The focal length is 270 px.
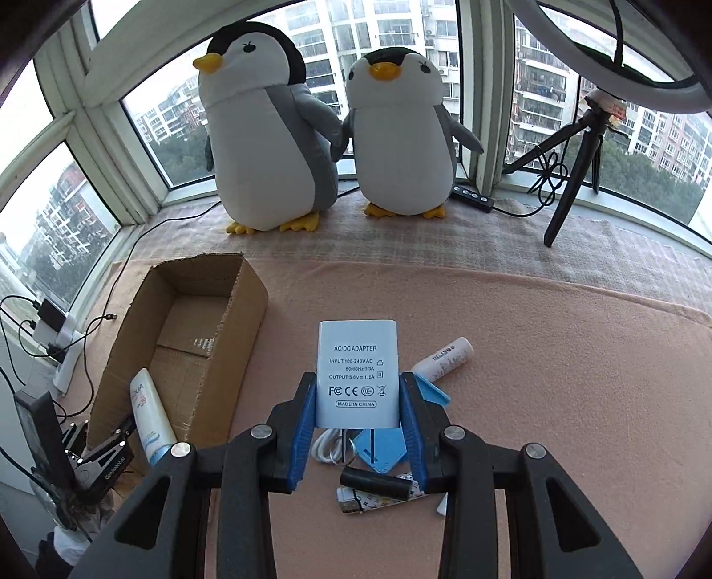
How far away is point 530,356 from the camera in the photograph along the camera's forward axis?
21.6cm

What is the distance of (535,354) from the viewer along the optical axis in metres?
0.216

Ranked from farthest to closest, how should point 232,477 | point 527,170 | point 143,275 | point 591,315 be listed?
point 143,275 → point 527,170 → point 591,315 → point 232,477

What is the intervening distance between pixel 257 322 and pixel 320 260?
0.342 feet

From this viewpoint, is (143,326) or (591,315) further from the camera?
(143,326)

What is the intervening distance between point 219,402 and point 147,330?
0.573 feet

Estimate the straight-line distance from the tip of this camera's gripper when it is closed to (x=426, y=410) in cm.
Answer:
4.7

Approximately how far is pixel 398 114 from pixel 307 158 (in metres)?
0.122

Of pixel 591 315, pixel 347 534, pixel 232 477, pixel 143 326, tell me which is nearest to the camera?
pixel 232 477

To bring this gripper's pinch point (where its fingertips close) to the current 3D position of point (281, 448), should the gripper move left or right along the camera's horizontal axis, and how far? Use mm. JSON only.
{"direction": "left", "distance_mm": 23}

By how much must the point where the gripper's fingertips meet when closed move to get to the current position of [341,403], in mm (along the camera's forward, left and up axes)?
(-26, 8, 0)

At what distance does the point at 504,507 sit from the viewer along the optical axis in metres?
0.152

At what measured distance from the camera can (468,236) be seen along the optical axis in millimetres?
307

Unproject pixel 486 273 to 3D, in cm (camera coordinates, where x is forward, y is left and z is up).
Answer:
(26.9, -13.7, 3.9)

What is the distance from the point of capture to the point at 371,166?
287 mm

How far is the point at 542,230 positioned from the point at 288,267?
0.334 meters

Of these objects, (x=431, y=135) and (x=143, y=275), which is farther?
(x=143, y=275)

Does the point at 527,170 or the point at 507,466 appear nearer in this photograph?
the point at 507,466

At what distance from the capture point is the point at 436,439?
74mm

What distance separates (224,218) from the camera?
418 millimetres

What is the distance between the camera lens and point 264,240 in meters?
0.359

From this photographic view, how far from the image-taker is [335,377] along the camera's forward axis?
0.106 m

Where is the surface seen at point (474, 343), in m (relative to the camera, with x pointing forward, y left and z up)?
(0.234, -0.107, -0.031)

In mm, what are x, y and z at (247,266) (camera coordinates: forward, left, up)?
(243, 104, 41)

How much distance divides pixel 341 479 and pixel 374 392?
0.114 metres

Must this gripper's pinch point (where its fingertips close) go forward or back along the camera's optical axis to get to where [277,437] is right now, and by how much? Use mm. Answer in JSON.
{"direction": "back", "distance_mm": 55}

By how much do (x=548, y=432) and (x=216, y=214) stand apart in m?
0.565
